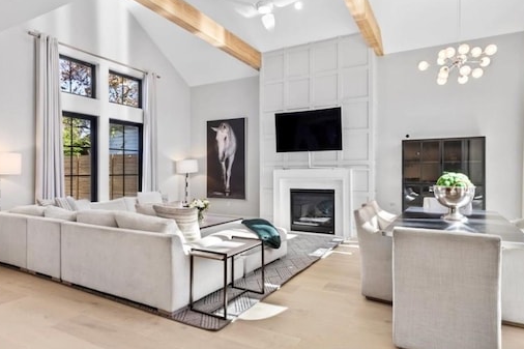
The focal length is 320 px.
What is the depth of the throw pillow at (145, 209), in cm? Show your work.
Edge pixels: (135, 207), (154, 210)
Actual size ≈ 20.0 cm
Size in pixels = √((154 - 135)² + (210 - 207)²) = 19 px
Depth = focal length · actual size / size in pixels = 320 · 20.0 / 19 = 336.8 cm
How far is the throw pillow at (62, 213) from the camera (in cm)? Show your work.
Edge pixels: (44, 210), (75, 215)
Actual size ≈ 36.9 cm
Size in pixels = √((75 - 44)² + (215 - 210)²) = 31 px
Depth = focal length · actual size / size in pixels = 320 · 36.9 / 31 = 380.9 cm
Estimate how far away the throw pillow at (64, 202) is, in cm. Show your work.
Edge pixels: (54, 200), (76, 205)
Actual size ≈ 31.3 cm
Size in pixels = √((76 - 54)² + (205 - 200)²) = 23 px
Depth = focal length · actual size / size in pixels = 320 · 31.3 / 23 = 435.5 cm
